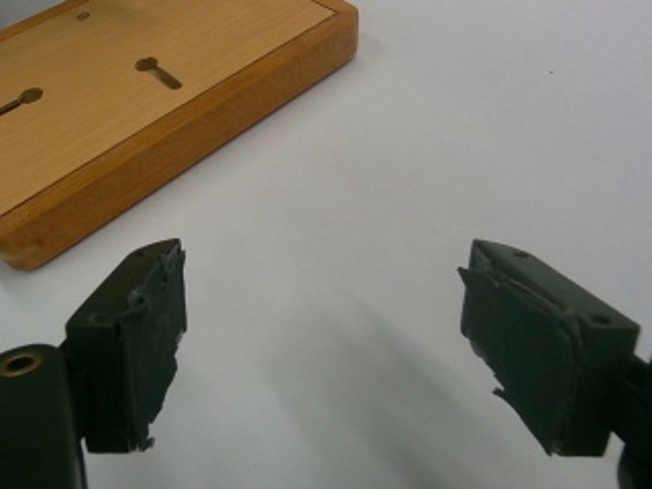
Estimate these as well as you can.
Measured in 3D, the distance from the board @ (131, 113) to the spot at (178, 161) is 25mm.
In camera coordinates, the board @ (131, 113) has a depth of 158mm.
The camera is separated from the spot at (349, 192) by 165mm.
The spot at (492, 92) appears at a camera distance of 193mm.
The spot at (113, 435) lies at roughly 66mm from the camera.
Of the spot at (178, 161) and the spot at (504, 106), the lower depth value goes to the spot at (178, 161).
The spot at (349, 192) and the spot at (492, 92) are 81mm apart.
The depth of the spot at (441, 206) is 160mm.
